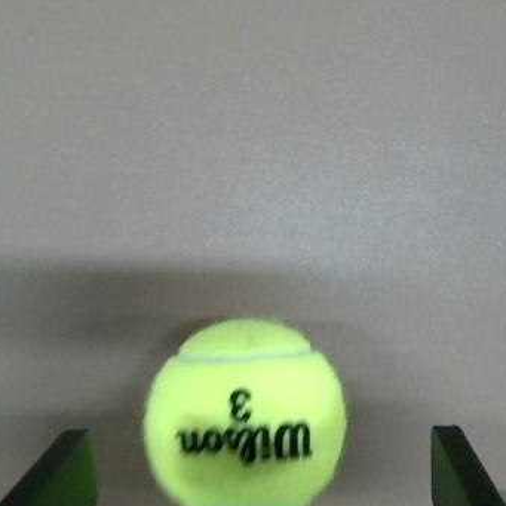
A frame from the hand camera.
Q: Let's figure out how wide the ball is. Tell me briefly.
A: It's about 6.5 cm across.
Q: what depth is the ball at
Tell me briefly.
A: Estimated at 16.8 cm.
